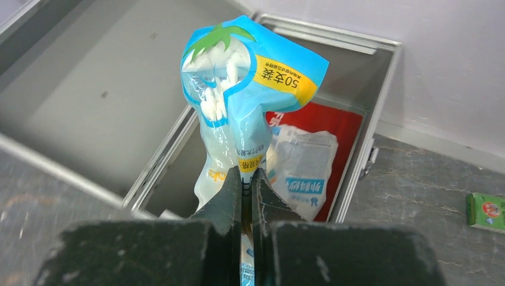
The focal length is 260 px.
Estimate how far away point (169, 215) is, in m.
0.22
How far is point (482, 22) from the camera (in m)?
0.21
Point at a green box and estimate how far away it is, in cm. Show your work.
Location: (485, 205)
Edges: (485, 195), (485, 229)
Size in the image = 229 - 195 = 34 px
Real size ~ 3.6 cm
Distance from the camera = focal length * real size / size in the image = 260 * 3.6 / 34 = 27.5 cm
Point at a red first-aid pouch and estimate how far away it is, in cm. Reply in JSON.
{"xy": [318, 117], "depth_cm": 34.5}
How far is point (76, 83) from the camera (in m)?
0.24
